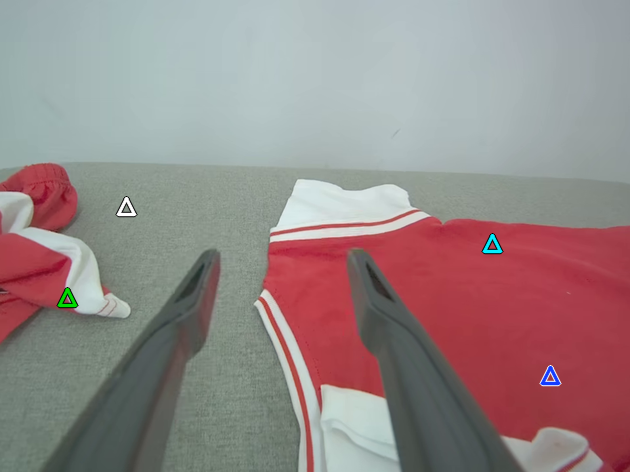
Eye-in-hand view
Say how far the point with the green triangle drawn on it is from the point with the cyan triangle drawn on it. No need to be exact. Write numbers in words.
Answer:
Three hundred thirty-eight millimetres
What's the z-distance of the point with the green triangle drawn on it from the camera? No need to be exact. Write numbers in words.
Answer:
One hundred seventy-nine millimetres
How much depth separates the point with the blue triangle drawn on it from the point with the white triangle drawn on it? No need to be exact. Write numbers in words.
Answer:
Eighty-one millimetres
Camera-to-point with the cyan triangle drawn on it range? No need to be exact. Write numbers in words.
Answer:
Three hundred ten millimetres
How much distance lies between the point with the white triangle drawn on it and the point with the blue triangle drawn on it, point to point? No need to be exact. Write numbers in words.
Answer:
Three hundred fifty-two millimetres
